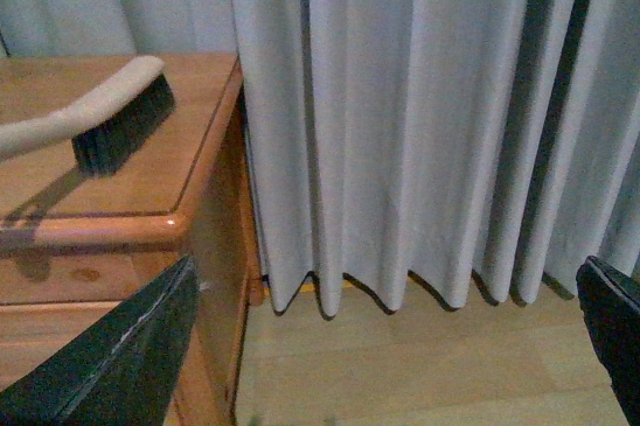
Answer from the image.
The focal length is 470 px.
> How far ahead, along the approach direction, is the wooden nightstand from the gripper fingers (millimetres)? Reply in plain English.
214 millimetres in the pointing direction.
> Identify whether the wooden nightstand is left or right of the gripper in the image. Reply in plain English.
Left!
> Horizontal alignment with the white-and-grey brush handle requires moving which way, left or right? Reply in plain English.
Should be left.
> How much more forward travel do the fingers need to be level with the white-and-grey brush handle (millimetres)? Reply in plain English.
I'd say 315 millimetres.
